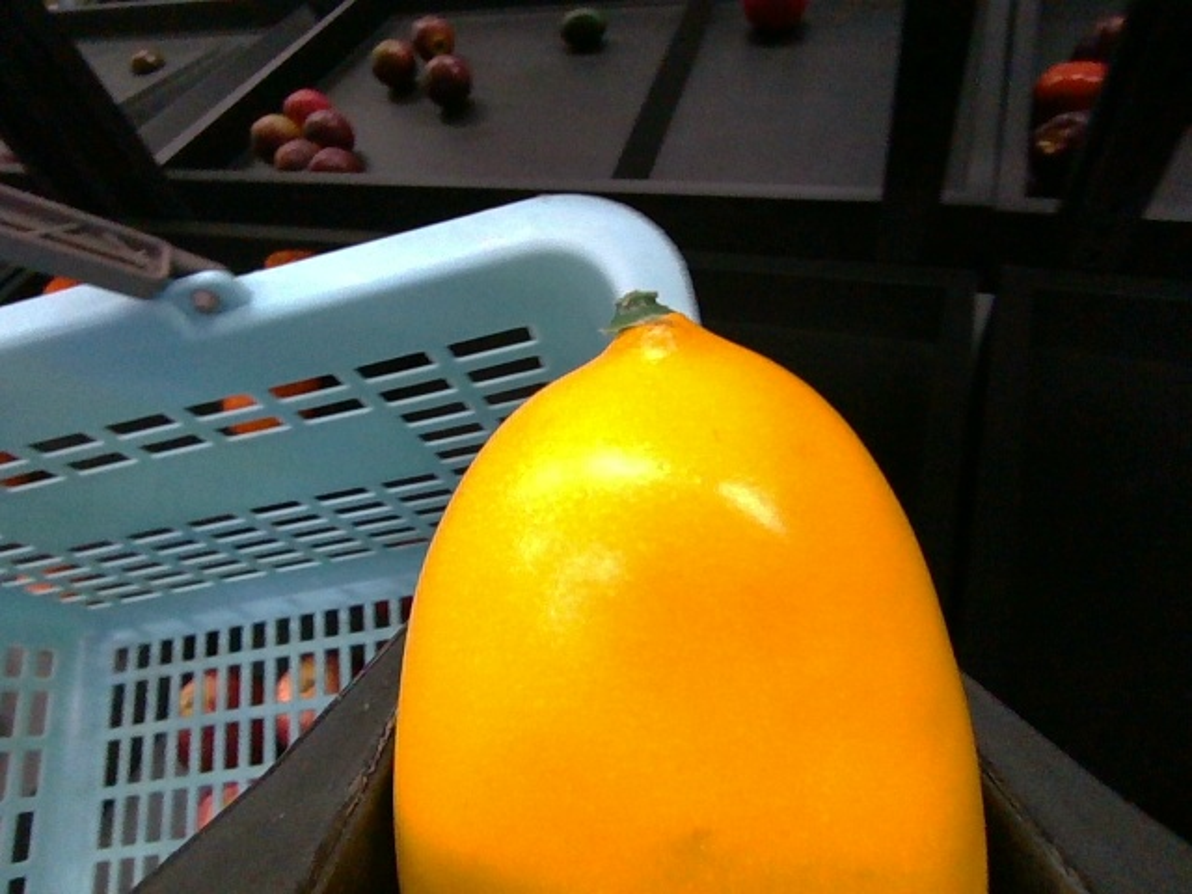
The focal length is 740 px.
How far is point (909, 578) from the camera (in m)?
0.068
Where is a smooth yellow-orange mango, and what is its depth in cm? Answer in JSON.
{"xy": [680, 678], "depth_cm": 6.0}
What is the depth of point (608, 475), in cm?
6.5
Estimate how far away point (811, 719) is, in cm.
6.0
